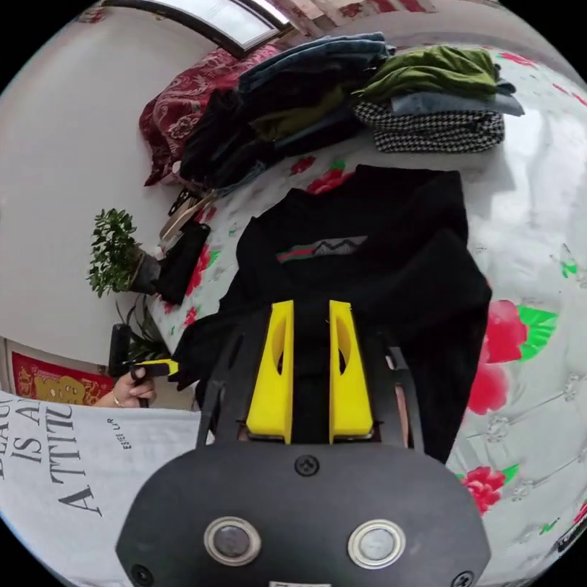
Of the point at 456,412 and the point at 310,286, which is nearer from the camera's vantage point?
the point at 456,412

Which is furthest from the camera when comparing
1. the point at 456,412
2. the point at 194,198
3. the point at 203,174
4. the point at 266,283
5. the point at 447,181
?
the point at 194,198

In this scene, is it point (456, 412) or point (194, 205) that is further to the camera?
point (194, 205)

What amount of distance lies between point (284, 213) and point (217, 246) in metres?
0.261

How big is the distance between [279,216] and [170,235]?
72.3 cm

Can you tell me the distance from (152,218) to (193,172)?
639mm

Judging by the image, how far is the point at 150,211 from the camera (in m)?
0.950

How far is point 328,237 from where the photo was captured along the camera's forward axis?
0.304 meters

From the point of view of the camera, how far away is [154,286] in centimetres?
74.7

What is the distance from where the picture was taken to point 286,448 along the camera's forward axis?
4.5 cm

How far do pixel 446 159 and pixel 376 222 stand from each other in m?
0.168

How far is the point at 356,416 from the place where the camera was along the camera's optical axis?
57mm

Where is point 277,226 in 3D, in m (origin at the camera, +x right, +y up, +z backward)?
(-0.032, 0.132, -0.388)

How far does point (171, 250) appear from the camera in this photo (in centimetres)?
64.9

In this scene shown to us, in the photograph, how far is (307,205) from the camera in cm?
35.1

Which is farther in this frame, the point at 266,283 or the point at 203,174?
the point at 203,174

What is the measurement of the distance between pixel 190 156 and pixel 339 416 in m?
0.718

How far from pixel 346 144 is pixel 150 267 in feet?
2.706

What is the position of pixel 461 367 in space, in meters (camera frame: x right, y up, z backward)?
(0.159, -0.067, -0.144)

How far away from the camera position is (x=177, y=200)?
93.1cm

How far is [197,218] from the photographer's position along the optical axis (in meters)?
0.784

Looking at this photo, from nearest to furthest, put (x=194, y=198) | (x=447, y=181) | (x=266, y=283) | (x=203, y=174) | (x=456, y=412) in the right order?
(x=456, y=412), (x=447, y=181), (x=266, y=283), (x=203, y=174), (x=194, y=198)

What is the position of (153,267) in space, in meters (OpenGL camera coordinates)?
(-0.592, 0.118, -0.747)
